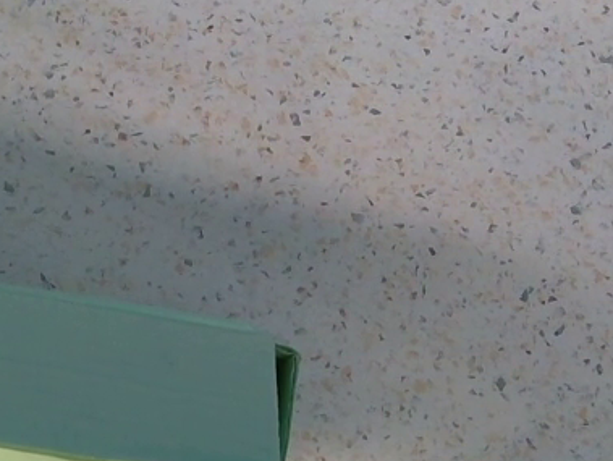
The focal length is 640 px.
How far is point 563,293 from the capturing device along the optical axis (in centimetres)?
22.1

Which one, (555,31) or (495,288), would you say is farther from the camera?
(555,31)

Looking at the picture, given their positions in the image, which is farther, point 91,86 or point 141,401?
point 91,86

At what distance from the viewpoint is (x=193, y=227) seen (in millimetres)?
207

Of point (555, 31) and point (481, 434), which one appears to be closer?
point (481, 434)

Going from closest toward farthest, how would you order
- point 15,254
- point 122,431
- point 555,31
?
point 122,431, point 15,254, point 555,31

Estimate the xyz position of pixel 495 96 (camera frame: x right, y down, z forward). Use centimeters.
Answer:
(6.7, -4.8, 23.7)

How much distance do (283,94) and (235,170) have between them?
33 mm

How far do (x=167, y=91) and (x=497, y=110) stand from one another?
11.7 cm

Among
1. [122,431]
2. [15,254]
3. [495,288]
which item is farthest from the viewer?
[495,288]

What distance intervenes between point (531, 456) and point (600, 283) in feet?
0.21

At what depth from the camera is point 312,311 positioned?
0.21m

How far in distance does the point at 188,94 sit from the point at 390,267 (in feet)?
0.30

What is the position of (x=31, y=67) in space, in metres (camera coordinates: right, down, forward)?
(-0.094, -0.056, 0.213)

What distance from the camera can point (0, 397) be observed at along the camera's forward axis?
8.0 cm

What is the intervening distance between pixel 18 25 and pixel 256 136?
0.09m

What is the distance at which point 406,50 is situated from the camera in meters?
0.24

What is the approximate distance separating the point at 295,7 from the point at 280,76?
0.03 m

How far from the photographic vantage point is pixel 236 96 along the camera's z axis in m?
0.22

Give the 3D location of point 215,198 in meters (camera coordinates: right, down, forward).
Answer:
(-0.030, -0.011, 0.211)

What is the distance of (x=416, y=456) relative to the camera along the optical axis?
19.8 cm

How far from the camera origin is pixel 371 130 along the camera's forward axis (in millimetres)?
226

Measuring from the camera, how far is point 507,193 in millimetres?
227
